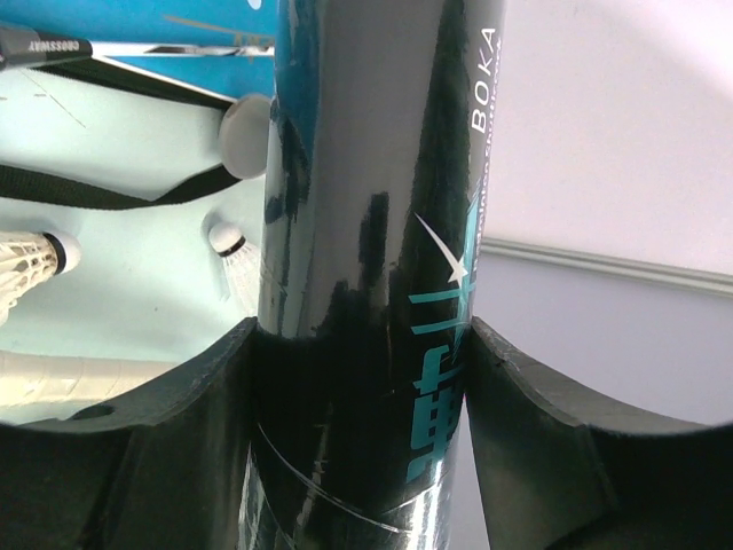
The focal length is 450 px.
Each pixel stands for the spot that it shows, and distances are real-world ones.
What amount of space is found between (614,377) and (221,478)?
0.876 meters

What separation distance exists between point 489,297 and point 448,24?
2.932ft

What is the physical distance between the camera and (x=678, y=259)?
0.811 meters

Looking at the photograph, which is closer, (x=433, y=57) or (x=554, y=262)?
(x=433, y=57)

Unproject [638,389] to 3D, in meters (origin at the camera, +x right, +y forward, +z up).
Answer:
(0.482, 0.797, -0.199)

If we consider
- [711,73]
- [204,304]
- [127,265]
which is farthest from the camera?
[711,73]

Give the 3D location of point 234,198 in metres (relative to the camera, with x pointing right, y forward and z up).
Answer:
(-0.122, 0.400, 0.071)

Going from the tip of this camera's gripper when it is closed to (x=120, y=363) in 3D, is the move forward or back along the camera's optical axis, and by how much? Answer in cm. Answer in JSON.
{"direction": "forward", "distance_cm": 13.6}

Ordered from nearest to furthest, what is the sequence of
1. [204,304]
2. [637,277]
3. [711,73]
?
[204,304] < [711,73] < [637,277]

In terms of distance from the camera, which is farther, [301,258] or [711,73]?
[711,73]

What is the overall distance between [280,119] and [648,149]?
664 mm

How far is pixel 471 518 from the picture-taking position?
782 mm

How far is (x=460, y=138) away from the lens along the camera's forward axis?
0.373 ft

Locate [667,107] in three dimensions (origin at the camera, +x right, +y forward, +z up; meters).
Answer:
(0.372, 0.555, 0.215)

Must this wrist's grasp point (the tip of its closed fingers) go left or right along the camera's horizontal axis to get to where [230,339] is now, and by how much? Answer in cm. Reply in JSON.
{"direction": "left", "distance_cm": 3.7}

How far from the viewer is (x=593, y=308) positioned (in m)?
0.885

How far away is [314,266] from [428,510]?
2.90 inches

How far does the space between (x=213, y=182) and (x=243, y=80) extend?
0.086 meters

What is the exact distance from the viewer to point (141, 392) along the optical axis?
88 mm

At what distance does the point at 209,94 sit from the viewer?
33.4cm

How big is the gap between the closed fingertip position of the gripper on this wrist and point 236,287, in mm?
292

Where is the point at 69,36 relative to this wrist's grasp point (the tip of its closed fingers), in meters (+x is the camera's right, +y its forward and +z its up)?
(-0.161, 0.090, 0.149)

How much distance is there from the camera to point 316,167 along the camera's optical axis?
11.2 cm

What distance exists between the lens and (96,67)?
0.263 meters

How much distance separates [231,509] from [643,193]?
77.3 centimetres

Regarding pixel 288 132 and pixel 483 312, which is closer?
pixel 288 132

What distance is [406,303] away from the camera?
0.369 feet
